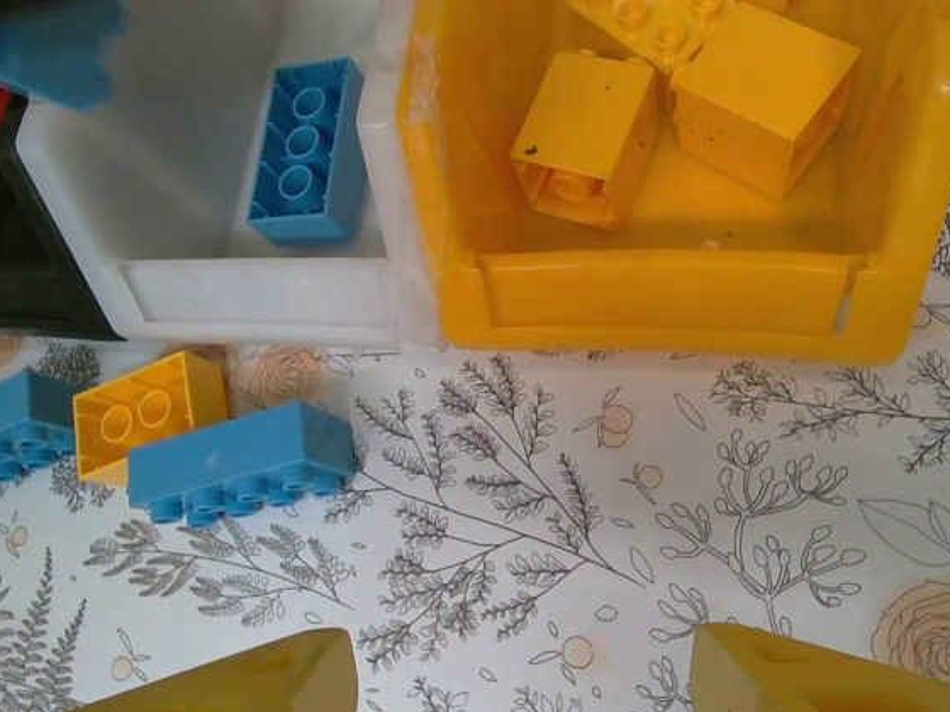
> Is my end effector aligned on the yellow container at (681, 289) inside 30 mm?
No
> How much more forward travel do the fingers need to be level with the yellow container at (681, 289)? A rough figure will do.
The yellow container at (681, 289): 9 cm.
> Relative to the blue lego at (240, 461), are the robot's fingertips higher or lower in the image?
In the image, the robot's fingertips appear lower than the blue lego at (240, 461).
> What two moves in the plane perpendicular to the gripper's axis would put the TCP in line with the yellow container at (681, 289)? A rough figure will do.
To line the gripper up with the yellow container at (681, 289) in its own frame, it should move 4 cm to the right and 3 cm up.
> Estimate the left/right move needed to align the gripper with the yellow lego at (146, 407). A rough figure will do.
For the yellow lego at (146, 407): 13 cm to the left.
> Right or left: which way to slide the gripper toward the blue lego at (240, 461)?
That's left.
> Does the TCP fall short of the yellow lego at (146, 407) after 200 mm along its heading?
No
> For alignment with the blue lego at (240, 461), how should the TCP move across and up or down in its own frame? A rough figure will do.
In gripper coordinates, pointing the fingers straight at the blue lego at (240, 461) calls for a shift of 8 cm to the left and 3 cm down.
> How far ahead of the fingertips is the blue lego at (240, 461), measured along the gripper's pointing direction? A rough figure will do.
10 cm from the fingertips.
